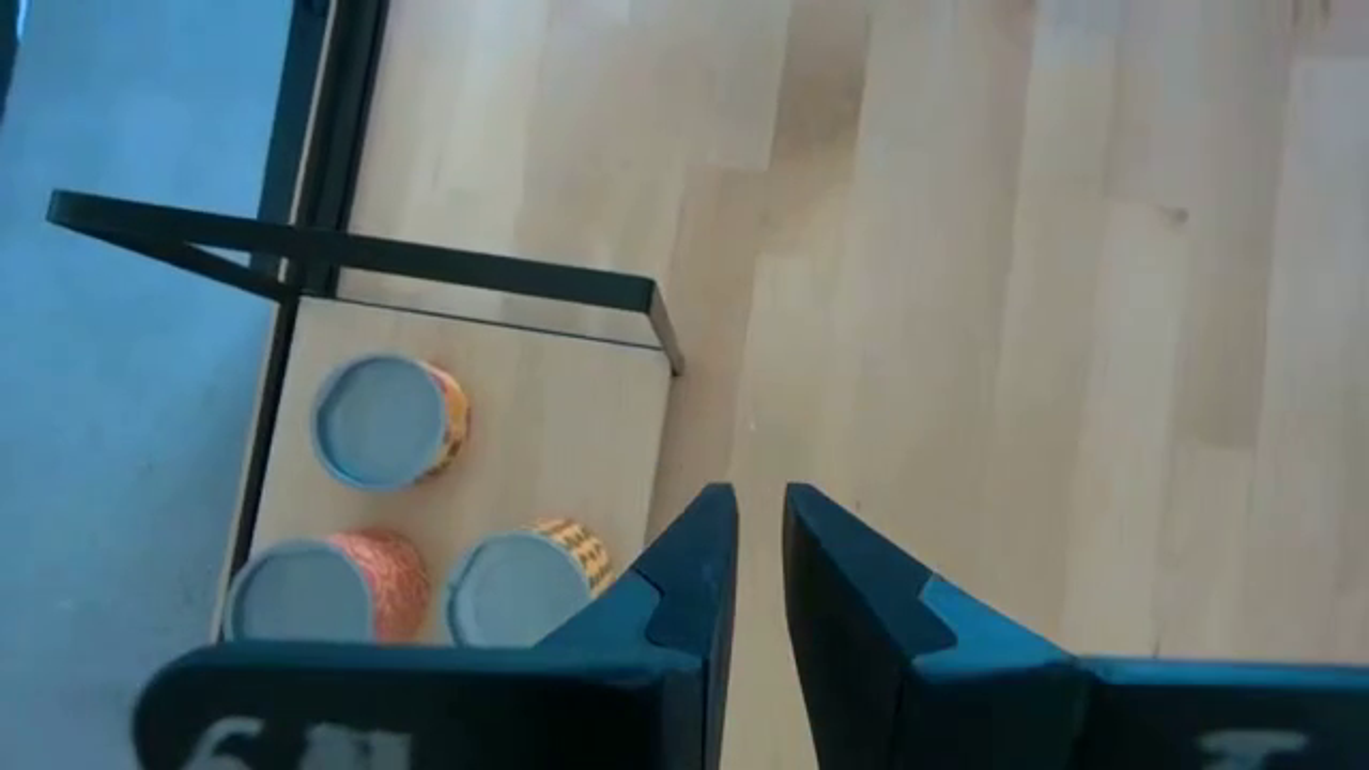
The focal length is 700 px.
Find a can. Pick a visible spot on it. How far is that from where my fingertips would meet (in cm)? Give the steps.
Where the fingertips would meet: pixel (754, 513), depth ≈ 11.0 cm
Can: pixel (392, 405), depth ≈ 31.8 cm
Forward = object depth - fingertip depth = 31.8 - 11.0 = 20.8 cm
Right of the fingertips ≈ -14.7 cm
Down from the fingertips ≈ -1.3 cm
Total distance = √(forward² + right² + down²) = √(20.8² + (-14.7)² + (-1.3)²) = 25.5 cm
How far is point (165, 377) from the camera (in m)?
1.270
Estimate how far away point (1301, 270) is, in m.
0.378
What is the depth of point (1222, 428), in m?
0.373
